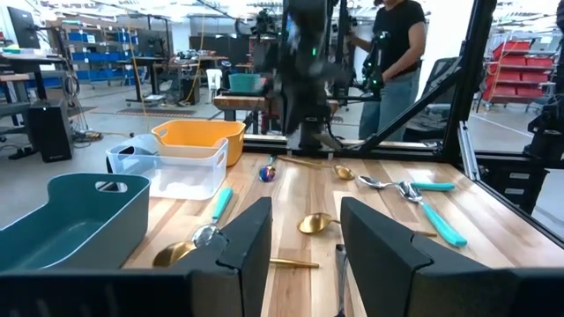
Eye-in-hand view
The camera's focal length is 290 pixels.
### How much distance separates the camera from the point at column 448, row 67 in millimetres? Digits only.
2383

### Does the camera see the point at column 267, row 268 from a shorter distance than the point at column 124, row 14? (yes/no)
yes

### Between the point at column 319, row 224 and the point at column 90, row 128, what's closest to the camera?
point at column 319, row 224

